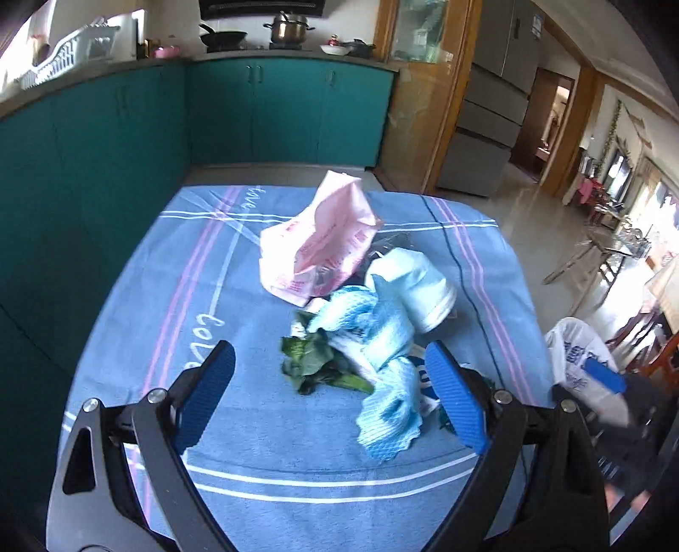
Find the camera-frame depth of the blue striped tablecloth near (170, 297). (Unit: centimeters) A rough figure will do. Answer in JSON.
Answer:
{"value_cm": 24}
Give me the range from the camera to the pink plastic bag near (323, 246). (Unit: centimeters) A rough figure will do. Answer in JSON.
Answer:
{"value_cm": 25}
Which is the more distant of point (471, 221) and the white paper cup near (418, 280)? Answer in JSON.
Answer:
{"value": "point (471, 221)"}
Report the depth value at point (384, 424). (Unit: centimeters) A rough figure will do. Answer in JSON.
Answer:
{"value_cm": 16}
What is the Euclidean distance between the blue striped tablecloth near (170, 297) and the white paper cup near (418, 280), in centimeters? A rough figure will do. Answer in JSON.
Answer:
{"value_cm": 24}
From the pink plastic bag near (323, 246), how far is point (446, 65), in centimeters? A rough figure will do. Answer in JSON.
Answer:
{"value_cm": 123}
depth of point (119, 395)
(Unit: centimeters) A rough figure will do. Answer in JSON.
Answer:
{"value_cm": 15}
